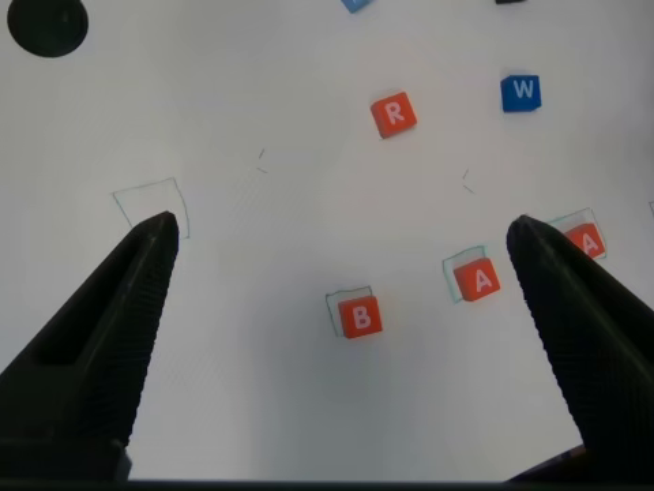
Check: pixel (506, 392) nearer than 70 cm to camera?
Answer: yes
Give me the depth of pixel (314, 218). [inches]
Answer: 14.6 in
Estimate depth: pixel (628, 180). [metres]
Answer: 0.444 m
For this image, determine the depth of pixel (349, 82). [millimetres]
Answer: 384 mm
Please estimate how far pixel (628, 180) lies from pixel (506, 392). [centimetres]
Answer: 24.2 cm
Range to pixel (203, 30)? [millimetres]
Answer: 358 mm
